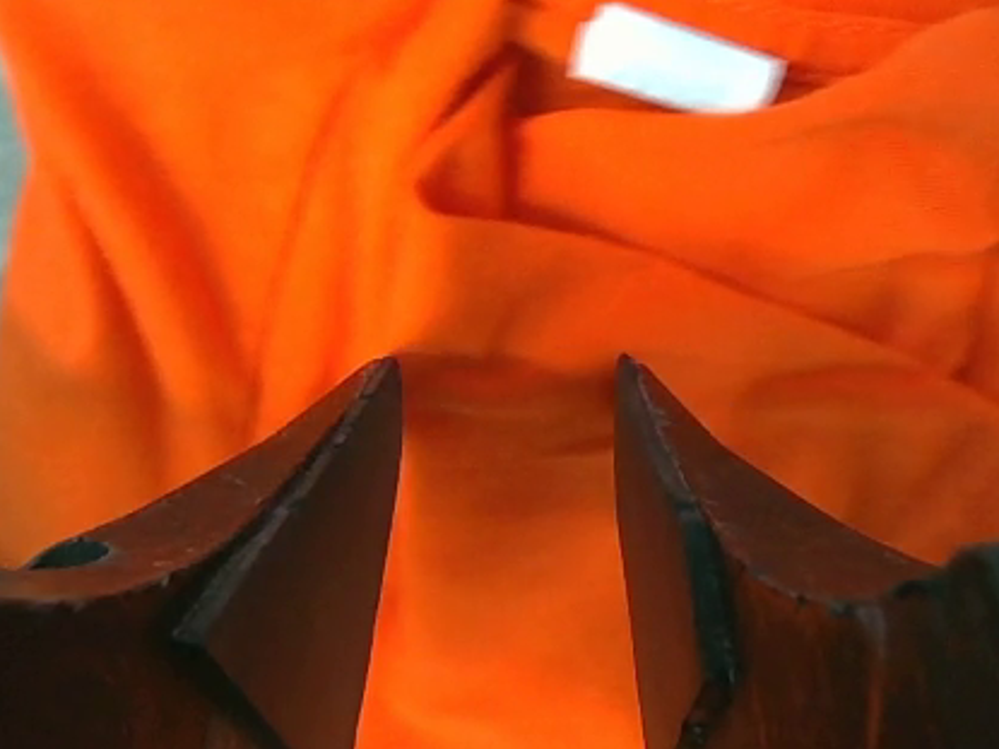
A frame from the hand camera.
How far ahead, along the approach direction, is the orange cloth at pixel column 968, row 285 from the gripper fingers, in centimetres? approx. 0.9 cm
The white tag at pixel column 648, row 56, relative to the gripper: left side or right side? right
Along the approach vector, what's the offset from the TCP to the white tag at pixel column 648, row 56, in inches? approx. 1.2 in
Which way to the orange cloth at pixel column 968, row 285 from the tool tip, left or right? right
